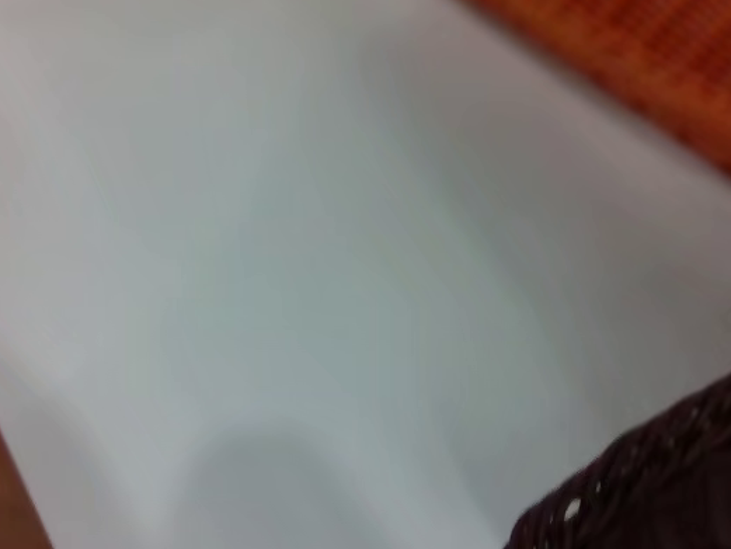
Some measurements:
**Question:** How far is the surface at (34, 153) away from the surface at (51, 121)?
(A) 12.6 centimetres (B) 2.0 centimetres (C) 6.8 centimetres (D) 3.7 centimetres
**Answer:** B

**Question:** the surface at (51, 121) or the surface at (153, 521) nearer to camera
(A) the surface at (51, 121) (B) the surface at (153, 521)
**Answer:** B

**Question:** what is distance of the surface at (317, 42) to the camera
(A) 44.5 centimetres (B) 84.2 centimetres
**Answer:** A

**Question:** What is the depth value of the surface at (510, 379)?
(A) 72.6 centimetres (B) 147.8 centimetres (C) 35.7 centimetres
**Answer:** C

**Question:** camera to the surface at (686, 389) distance pls
(A) 63.3 centimetres (B) 34.5 centimetres
**Answer:** B

**Question:** Find the depth of the surface at (524, 170).
(A) 24.5 centimetres (B) 39.6 centimetres (C) 63.7 centimetres (D) 15.2 centimetres
**Answer:** B

**Question:** Compute the depth of the surface at (34, 153) in camera coordinates.
(A) 44.3 centimetres (B) 92.4 centimetres (C) 402.0 centimetres (D) 192.7 centimetres
**Answer:** A

